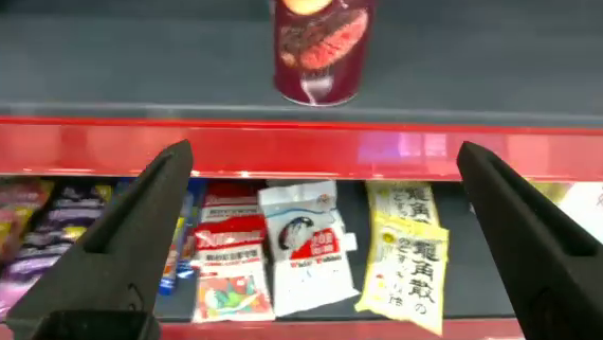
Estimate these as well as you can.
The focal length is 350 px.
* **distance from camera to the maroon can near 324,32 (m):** 0.19
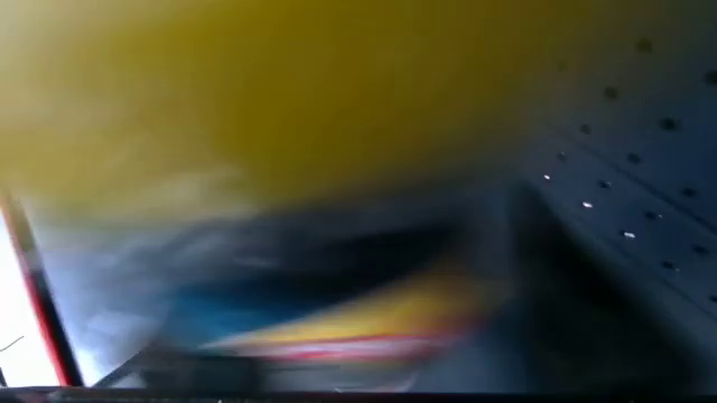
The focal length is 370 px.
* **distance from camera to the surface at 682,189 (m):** 0.17
